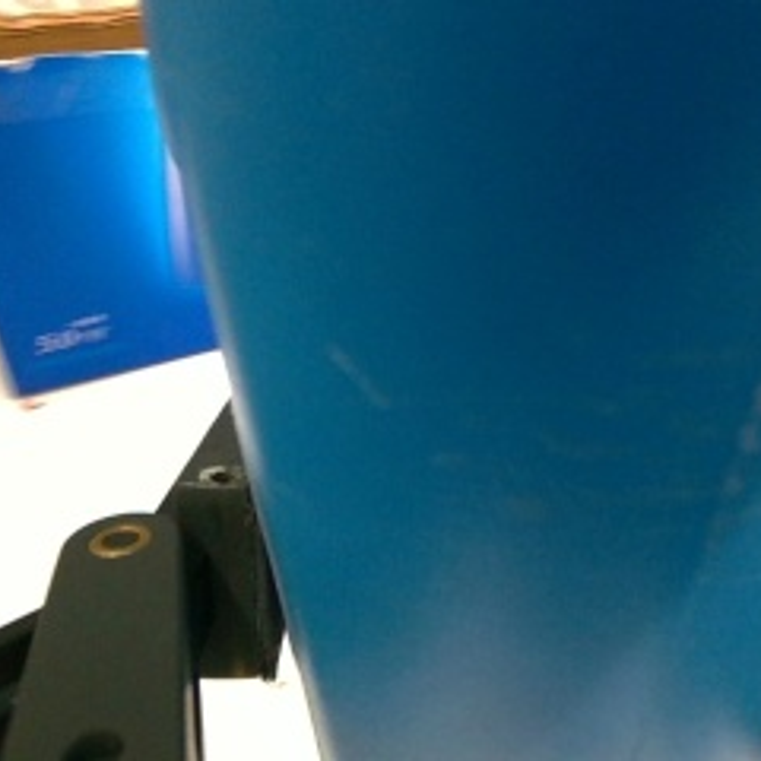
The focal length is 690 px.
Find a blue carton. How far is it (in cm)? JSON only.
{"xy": [36, 125], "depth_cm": 29.2}
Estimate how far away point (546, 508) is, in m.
0.049
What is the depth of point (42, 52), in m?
0.280
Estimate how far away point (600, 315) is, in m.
0.040
